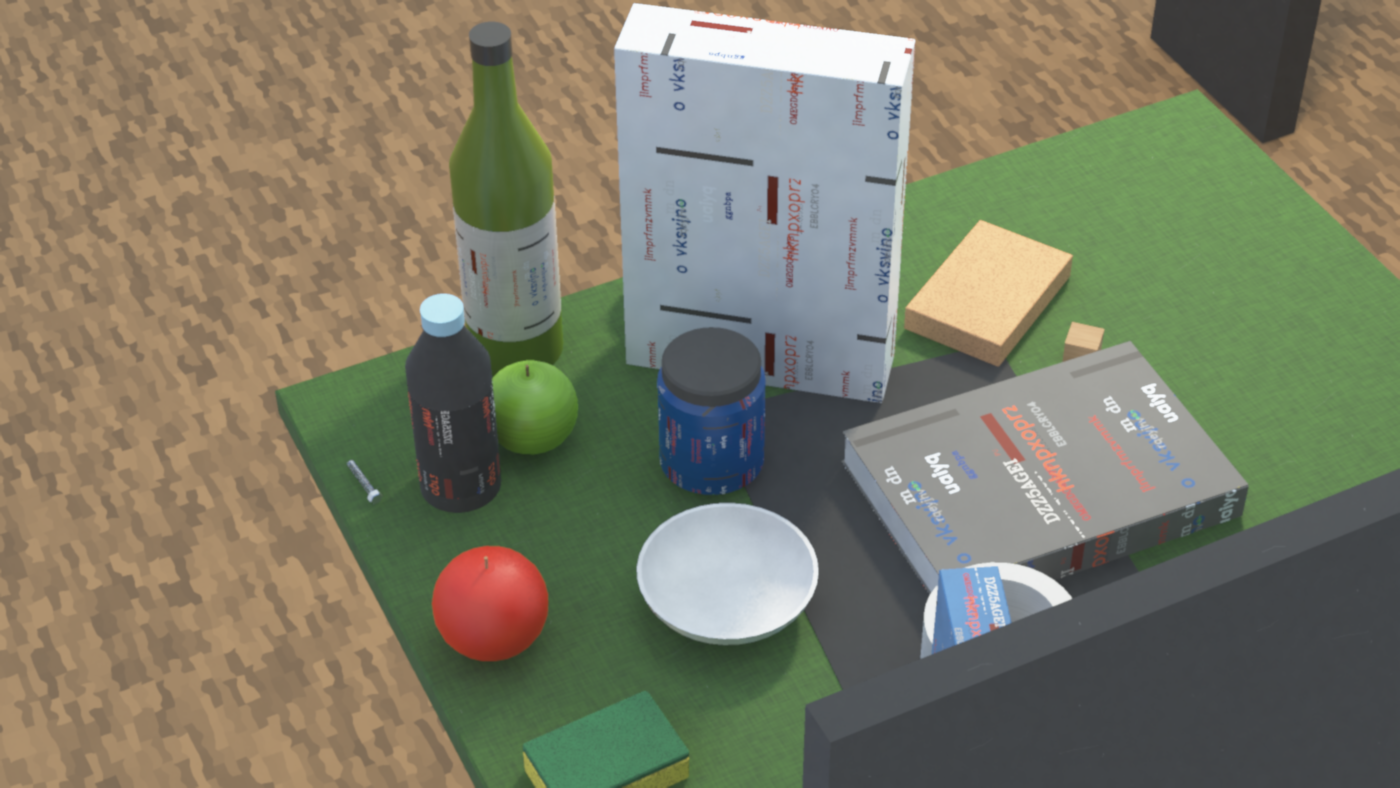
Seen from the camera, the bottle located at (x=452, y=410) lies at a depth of one hundred seventy-two centimetres.
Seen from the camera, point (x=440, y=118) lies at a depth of three hundred fifty-four centimetres.
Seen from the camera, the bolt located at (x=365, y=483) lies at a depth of one hundred eighty-one centimetres.
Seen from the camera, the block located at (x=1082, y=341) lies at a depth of one hundred eighty-nine centimetres.
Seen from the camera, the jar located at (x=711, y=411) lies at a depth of one hundred seventy-four centimetres.
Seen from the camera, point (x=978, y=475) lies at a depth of one hundred seventy-eight centimetres.
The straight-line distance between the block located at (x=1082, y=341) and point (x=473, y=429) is forty-nine centimetres.
